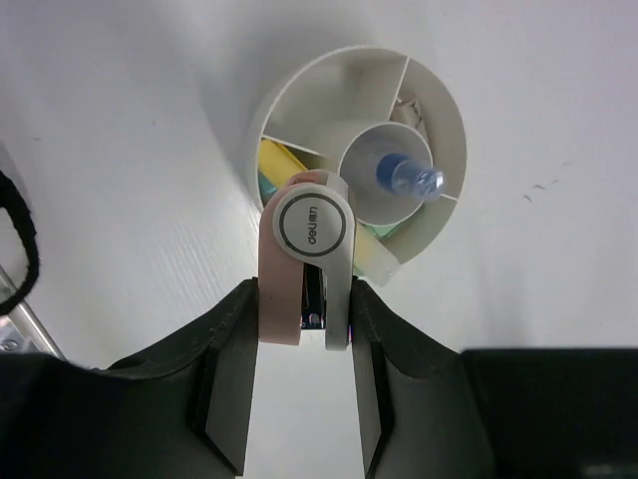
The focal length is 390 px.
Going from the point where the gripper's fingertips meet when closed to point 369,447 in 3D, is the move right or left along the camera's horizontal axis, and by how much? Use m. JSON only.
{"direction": "right", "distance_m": 0.018}

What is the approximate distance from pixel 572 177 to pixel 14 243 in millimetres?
532

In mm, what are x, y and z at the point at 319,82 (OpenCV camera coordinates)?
(-2, -123, 304)

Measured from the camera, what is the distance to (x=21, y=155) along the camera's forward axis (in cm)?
27.0

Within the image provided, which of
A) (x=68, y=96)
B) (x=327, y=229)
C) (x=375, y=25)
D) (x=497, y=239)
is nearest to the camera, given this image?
(x=327, y=229)

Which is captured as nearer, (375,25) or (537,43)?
(375,25)

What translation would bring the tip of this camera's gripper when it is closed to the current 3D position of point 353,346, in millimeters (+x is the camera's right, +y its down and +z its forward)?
(17, 18, -14)

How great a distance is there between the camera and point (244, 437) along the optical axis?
0.116 m

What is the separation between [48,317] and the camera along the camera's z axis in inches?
12.00

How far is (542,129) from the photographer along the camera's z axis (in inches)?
15.74

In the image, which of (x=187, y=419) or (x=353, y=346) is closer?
(x=187, y=419)

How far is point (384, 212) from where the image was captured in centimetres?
23.8

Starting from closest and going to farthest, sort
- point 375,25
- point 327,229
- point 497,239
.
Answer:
point 327,229 → point 375,25 → point 497,239

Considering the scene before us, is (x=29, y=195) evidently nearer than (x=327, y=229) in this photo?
No

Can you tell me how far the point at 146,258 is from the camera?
1.034ft

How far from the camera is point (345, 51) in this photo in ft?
0.763

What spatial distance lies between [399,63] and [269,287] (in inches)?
6.98

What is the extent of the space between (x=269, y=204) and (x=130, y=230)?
0.732 feet

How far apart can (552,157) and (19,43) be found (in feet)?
1.553

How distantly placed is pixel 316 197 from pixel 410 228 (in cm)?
17.1

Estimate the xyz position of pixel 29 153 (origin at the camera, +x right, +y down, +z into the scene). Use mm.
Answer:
(-205, -61, 271)

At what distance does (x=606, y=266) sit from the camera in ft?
1.607

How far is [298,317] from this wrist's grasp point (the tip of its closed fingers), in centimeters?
1.7

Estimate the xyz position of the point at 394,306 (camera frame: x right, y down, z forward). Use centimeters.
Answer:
(7.4, 6.9, 40.5)

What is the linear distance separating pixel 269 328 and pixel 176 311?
0.228 metres

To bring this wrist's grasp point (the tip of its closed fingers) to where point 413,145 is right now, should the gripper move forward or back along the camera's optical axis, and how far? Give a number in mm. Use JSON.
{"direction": "forward", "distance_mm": 82}

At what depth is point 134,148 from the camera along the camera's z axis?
29.0 cm
